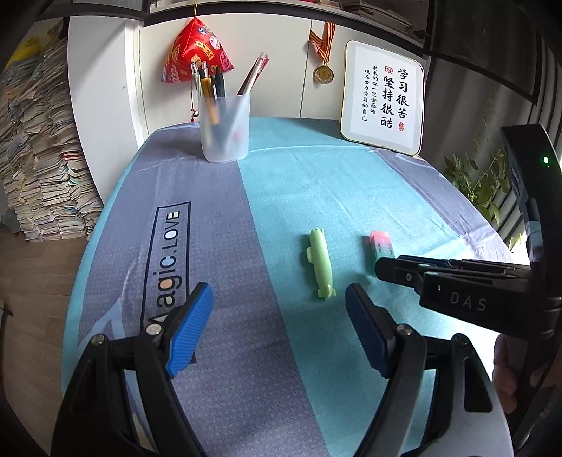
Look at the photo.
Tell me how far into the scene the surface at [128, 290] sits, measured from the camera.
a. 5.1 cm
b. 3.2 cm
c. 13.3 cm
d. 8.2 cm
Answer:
c
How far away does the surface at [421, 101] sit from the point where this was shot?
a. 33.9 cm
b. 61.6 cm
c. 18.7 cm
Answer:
a
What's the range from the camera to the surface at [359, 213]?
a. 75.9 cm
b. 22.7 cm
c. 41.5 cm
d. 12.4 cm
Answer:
b
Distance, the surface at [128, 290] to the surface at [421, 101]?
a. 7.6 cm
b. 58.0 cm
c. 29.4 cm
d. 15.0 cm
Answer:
b
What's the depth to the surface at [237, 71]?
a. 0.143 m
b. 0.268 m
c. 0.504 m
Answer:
c
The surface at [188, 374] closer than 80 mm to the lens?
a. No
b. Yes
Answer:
a
